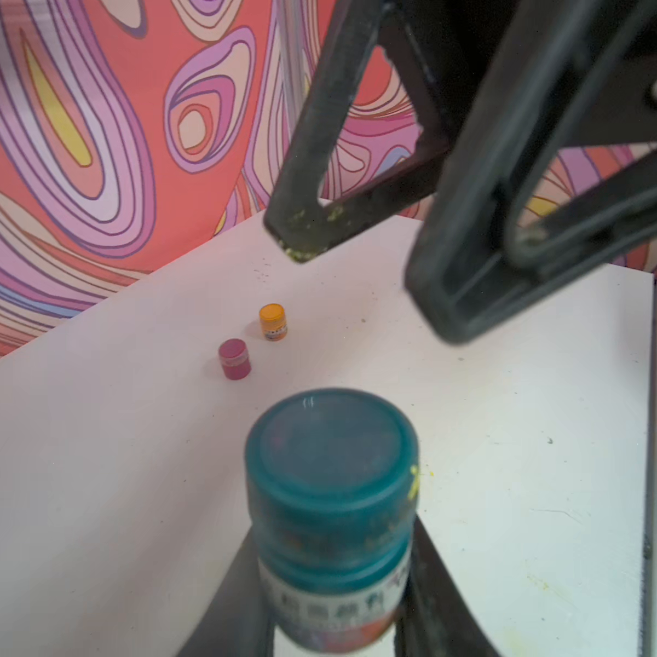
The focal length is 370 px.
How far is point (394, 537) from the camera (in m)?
0.061
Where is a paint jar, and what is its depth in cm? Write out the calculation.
Pixel: (333, 448)
Edges: (252, 526), (414, 514)
Size in pixels = √((414 - 252)² + (526 - 514)²) = 162 px
Actual size ≈ 2.8 cm
Distance from the camera = focal length × actual size / size in pixels = 370 × 2.8 / 162 = 6.4 cm
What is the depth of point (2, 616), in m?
0.274
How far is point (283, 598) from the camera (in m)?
0.065
